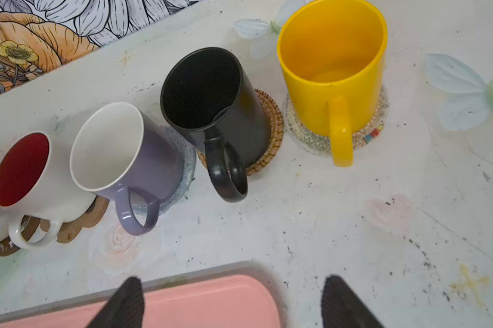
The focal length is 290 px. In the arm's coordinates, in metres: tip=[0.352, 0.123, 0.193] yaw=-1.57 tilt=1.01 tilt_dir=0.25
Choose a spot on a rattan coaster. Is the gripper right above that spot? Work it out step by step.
Rattan coaster: at (275, 130)
Going straight down, the gripper lands at: (309, 292)
Error right in the image ≈ -0.016 m
Error up in the image ≈ 0.146 m
Image right, in the arm's axes = (cos(yaw), sin(yaw)) = (cos(-1.57), sin(-1.57)) = (0.001, -1.000)
Image up, in the arm's axes = (-sin(yaw), cos(yaw)) = (1.000, 0.001)
Move = error right × image right + error up × image up = -0.016 × (0.001, -1.000) + 0.146 × (1.000, 0.001) = (0.146, 0.016) m
Target = tip + move = (0.352, 0.123) + (0.146, 0.016) = (0.498, 0.139) m
Length of the move = √(0.146² + 0.016²) = 0.147 m
Lined up (within 0.02 m)? 0.147 ≥ 0.02, so no
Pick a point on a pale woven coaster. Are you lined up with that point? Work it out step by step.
Pale woven coaster: at (370, 133)
Going straight down, the gripper lands at: (309, 292)
Error right in the image ≈ 0.077 m
Error up in the image ≈ 0.127 m
Image right, in the arm's axes = (cos(yaw), sin(yaw)) = (cos(-1.57), sin(-1.57)) = (0.001, -1.000)
Image up, in the arm's axes = (-sin(yaw), cos(yaw)) = (1.000, 0.001)
Move = error right × image right + error up × image up = 0.077 × (0.001, -1.000) + 0.127 × (1.000, 0.001) = (0.127, -0.077) m
Target = tip + move = (0.352, 0.123) + (0.127, -0.077) = (0.479, 0.046) m
Length of the move = √(0.127² + (-0.077)²) = 0.149 m
Lined up (within 0.02 m)? 0.149 ≥ 0.02, so no
